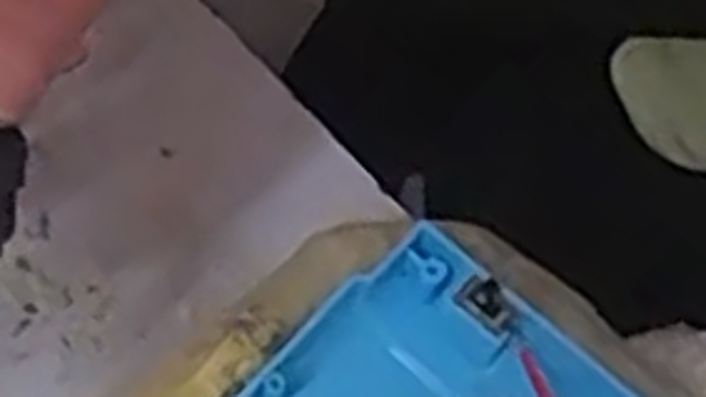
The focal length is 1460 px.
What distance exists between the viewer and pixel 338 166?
308 millimetres

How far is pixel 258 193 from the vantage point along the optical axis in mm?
305

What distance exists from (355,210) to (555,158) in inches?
11.42

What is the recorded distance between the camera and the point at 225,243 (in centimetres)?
29.8

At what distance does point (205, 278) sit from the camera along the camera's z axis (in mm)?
292

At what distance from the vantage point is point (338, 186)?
306mm

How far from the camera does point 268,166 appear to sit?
1.016ft

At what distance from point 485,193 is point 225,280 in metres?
0.296

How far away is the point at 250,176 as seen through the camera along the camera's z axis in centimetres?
30.8

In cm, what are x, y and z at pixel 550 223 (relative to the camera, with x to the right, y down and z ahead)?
(7.8, 1.0, 59.0)

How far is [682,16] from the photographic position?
0.581 metres

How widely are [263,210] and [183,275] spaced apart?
23 millimetres

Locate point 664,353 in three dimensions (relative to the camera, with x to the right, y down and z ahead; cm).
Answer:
(5.7, 2.8, 27.5)

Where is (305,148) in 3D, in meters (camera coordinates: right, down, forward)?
(-0.010, -0.011, 0.312)

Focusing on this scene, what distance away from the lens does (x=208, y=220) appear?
0.988 feet
